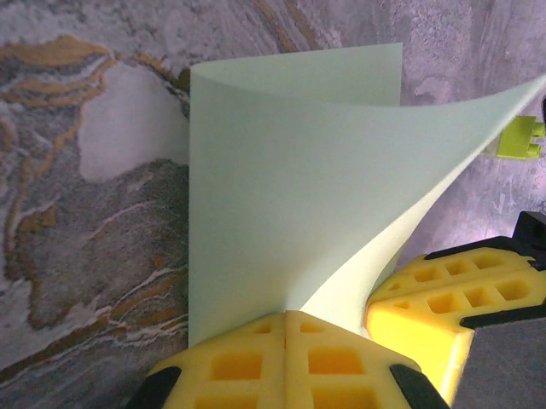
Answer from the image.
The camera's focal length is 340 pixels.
Operator: Okay, the point at (484, 323) versus the paper @ (281, 188): which one's closer to the camera? Tell me briefly.
Robot: The paper @ (281, 188), by the look of it.
Operator: What distance separates the lime-green brick @ (522, 139) from the camera? Tell me briefly.
Robot: Roughly 9.8 in from the viewpoint.
Operator: Need depth of the point at (186, 37) from the camera. Tell me briefly.
Robot: Depth: 2.2 in.
